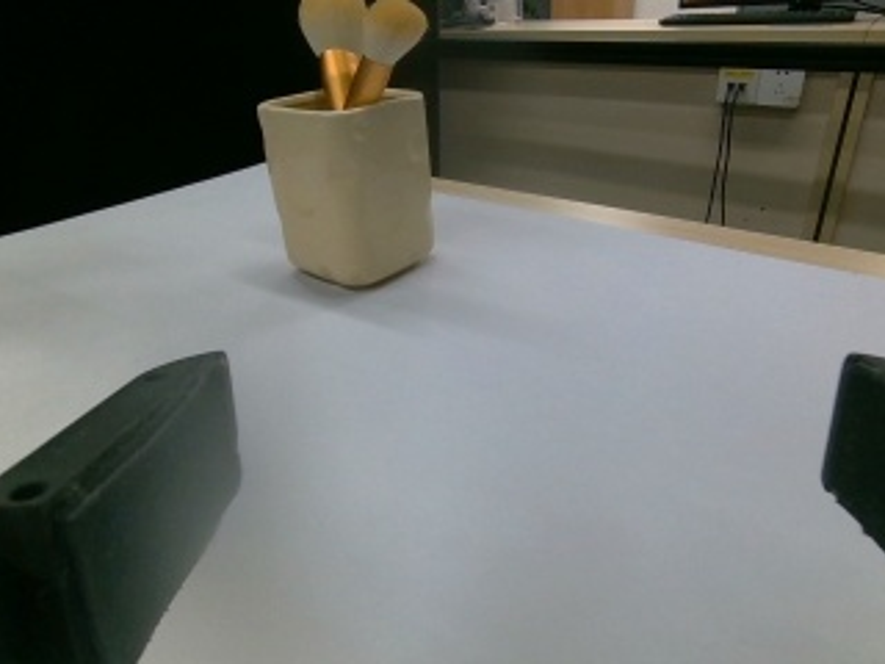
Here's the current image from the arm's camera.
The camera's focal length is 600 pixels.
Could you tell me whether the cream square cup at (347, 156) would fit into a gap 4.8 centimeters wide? No
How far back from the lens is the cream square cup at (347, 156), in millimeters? 335 millimeters
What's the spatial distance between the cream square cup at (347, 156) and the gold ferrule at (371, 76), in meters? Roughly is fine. 0.08 meters
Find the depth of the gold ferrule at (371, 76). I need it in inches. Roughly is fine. 15 inches
